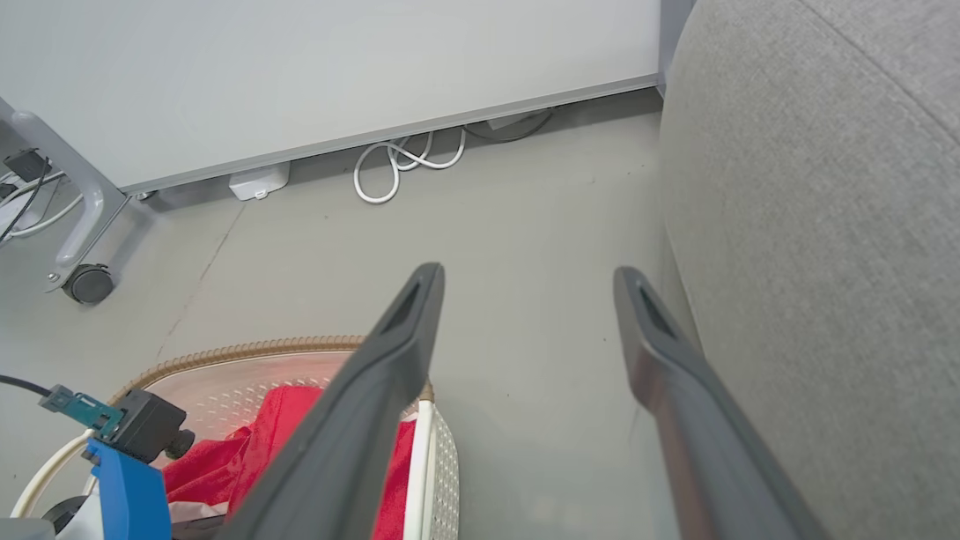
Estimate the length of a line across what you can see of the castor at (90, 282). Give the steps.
True span ≈ 6.7 cm
Edge pixels: (73, 300), (106, 266)
Apparent span = √((106 − 73)² + (300 − 266)²) = 47 px
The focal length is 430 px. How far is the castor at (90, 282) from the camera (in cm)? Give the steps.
Depth = focal length × true span ÷ apparent span = 430 × 6.7 ÷ 47 = 61.3 cm
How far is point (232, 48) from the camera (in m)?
0.560
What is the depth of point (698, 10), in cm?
30.0
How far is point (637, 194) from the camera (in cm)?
60.5
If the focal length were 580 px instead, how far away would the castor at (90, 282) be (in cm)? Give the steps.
Depth = focal length × true span ÷ apparent span = 580 × 6.7 ÷ 47 = 82.7 cm
